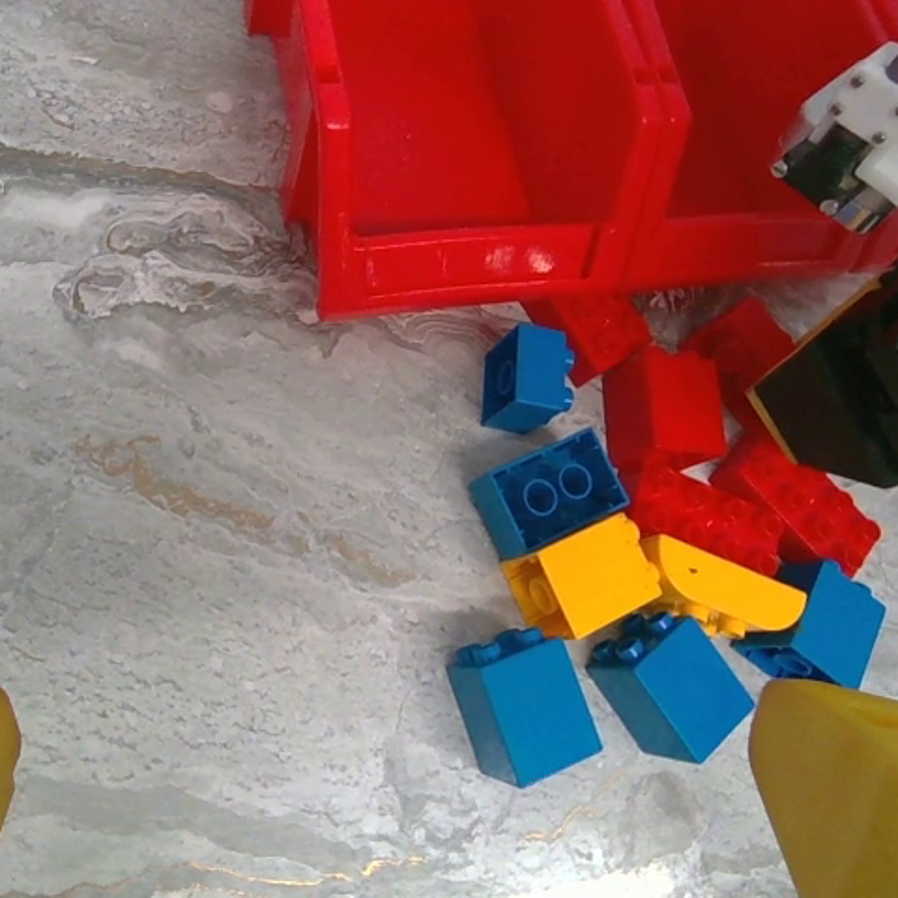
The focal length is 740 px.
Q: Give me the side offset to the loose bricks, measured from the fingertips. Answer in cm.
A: right: 7.7 cm
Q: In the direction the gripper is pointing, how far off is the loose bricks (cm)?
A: 14.3 cm
